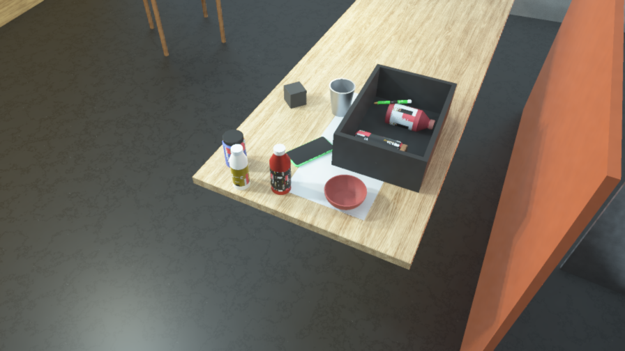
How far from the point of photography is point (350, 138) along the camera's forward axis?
48.07 inches

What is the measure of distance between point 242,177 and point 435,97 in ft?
2.23

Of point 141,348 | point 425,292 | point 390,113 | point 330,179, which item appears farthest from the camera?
point 425,292

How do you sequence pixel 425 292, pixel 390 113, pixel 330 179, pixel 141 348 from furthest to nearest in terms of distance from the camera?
pixel 425 292, pixel 141 348, pixel 390 113, pixel 330 179

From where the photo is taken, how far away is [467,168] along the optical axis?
2236 mm

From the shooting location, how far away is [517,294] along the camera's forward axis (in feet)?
3.35

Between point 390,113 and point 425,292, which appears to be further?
point 425,292

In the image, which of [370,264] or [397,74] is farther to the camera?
[370,264]

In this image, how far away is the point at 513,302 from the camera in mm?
1039

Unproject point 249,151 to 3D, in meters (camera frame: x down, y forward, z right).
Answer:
(-0.072, 1.355, -0.188)

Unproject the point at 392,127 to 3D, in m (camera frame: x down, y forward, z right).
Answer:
(-0.153, 1.438, 0.252)

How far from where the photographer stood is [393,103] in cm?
140.8

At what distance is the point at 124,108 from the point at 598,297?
2.42 m

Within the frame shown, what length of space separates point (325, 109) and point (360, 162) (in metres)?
0.31

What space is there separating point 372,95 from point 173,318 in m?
1.08

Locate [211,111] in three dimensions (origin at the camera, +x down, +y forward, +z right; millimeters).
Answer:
(-351, 2504, -558)

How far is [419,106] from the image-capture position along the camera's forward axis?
1.50 m

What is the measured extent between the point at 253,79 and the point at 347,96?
1438mm

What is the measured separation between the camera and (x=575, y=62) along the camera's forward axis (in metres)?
1.38

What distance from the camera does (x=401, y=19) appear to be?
1.93 meters

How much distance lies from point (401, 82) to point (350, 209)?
0.51 m

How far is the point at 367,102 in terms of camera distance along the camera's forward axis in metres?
1.45

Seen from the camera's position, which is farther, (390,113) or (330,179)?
(390,113)
